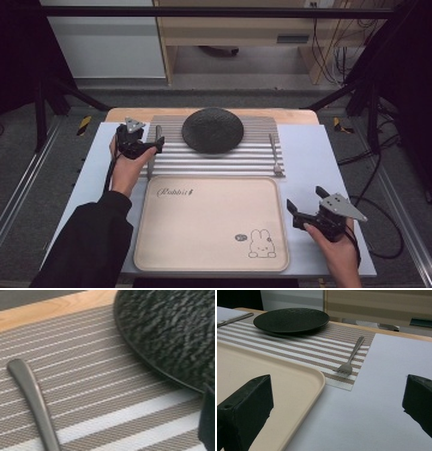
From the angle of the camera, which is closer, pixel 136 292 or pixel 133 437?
pixel 133 437

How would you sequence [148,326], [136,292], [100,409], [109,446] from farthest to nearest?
[136,292] > [148,326] > [100,409] > [109,446]

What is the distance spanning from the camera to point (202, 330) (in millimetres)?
270

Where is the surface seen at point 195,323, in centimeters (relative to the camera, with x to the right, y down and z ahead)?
(7.7, -4.2, 27.5)

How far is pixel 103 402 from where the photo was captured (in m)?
0.22

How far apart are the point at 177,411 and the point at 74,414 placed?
0.07m

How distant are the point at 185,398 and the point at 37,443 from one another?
11.6 centimetres

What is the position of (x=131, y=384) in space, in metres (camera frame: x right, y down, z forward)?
(0.018, 0.011, 0.235)

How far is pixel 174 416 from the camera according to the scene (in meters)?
0.22

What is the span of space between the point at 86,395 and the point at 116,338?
7.2 cm

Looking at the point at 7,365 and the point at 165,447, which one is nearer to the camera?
the point at 165,447

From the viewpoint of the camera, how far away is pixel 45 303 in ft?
1.11

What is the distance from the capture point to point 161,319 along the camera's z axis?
270mm

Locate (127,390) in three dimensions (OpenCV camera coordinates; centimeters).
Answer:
(1.4, 1.6, 23.0)

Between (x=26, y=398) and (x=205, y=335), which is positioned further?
(x=205, y=335)

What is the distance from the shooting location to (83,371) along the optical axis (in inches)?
9.50

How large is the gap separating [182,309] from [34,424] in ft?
0.58

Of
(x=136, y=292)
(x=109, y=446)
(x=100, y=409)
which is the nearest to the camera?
(x=109, y=446)

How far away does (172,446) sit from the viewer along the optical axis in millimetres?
200

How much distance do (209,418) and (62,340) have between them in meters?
0.19

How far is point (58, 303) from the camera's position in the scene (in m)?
0.34

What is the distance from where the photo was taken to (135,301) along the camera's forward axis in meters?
0.28
